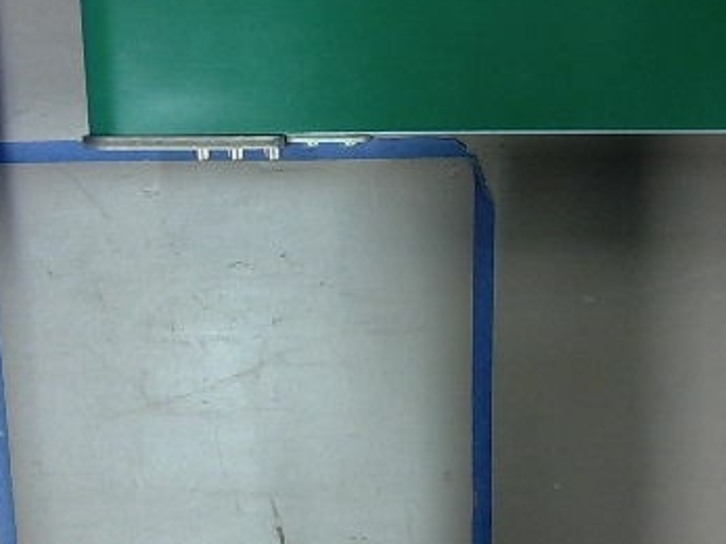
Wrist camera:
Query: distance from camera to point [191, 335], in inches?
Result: 18.8 in
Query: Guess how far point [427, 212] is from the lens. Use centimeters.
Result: 46.0 cm
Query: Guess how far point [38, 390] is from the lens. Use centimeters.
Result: 48.5 cm
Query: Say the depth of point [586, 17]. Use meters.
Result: 0.373 m
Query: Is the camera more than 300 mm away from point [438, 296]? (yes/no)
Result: Yes
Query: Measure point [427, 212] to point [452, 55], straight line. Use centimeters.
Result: 10.0 cm
